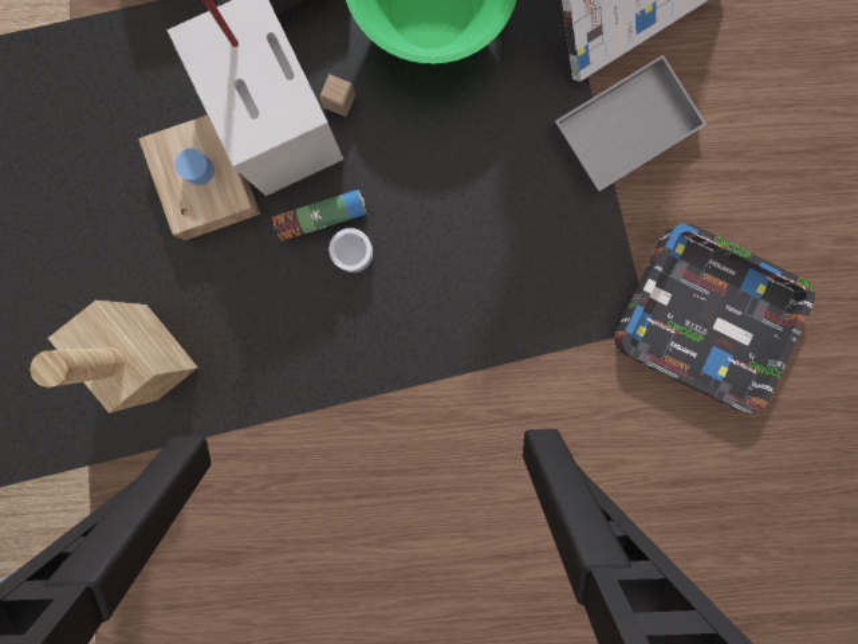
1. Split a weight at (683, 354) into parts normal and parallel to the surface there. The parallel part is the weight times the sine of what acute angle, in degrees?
0
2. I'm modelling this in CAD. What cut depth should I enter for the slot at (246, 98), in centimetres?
0.7
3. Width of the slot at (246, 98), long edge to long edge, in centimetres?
0.7
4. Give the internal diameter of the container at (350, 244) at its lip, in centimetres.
2.4
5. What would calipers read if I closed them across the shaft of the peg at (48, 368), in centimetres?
1.9
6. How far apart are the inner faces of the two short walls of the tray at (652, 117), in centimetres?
9.3
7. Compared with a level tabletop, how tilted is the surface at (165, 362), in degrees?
90
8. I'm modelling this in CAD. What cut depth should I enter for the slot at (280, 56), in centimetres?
0.7
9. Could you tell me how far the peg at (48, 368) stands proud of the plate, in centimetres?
4.6
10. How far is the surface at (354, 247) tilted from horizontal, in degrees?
1
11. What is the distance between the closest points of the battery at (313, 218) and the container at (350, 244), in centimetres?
0.8
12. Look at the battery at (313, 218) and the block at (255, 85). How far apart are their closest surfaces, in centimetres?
2.0
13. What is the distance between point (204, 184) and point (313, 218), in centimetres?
8.0
